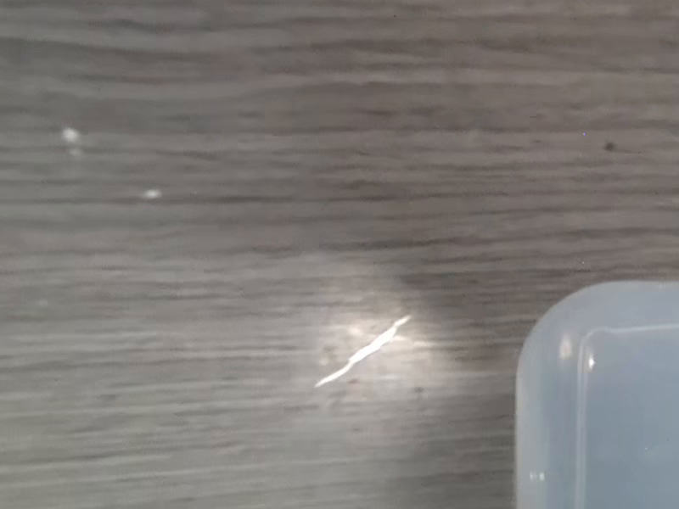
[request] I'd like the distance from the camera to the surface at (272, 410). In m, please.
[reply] 0.118 metres
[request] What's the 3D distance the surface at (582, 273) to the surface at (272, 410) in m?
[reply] 0.065 metres
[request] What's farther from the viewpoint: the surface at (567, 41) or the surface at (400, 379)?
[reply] The surface at (400, 379)
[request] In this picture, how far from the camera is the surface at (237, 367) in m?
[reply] 0.114 metres
